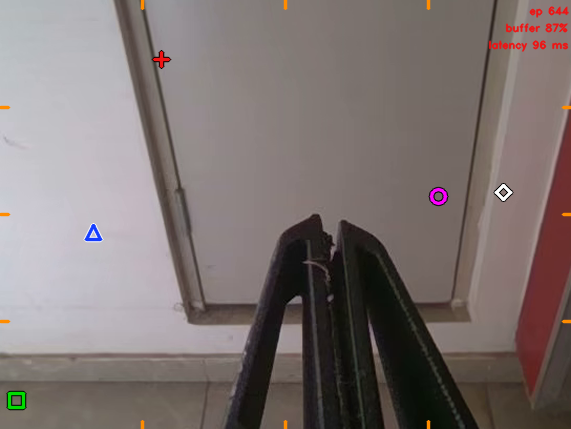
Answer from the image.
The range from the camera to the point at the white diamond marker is 116.8 centimetres.
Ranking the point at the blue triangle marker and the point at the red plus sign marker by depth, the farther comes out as the point at the blue triangle marker.
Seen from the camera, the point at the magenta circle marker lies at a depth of 122.0 centimetres.
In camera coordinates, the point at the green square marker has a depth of 147.8 centimetres.
